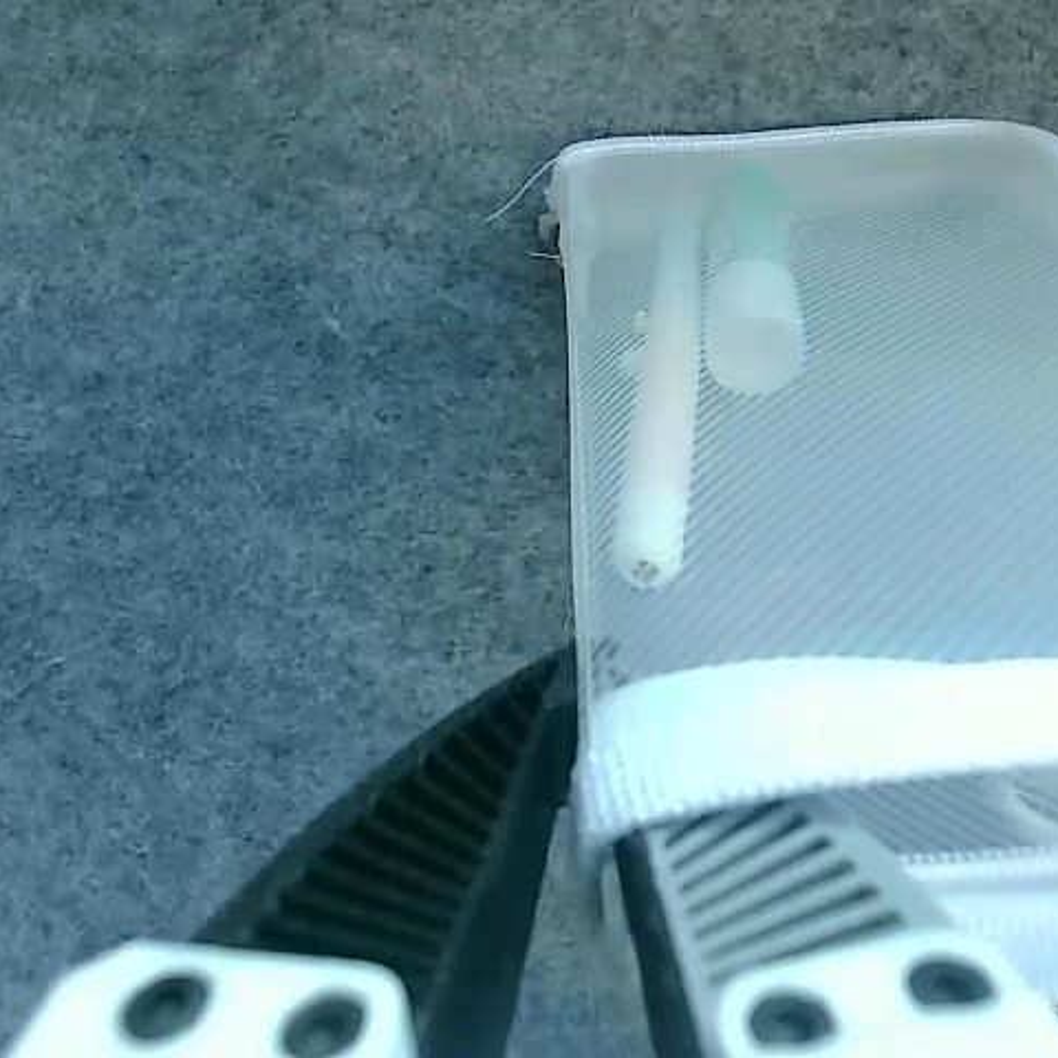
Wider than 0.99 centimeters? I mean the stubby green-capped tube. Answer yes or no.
Yes

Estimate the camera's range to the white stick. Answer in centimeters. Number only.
25.4

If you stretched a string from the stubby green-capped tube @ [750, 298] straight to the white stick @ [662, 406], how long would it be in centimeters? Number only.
4.5

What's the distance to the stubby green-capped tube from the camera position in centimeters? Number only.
27.3

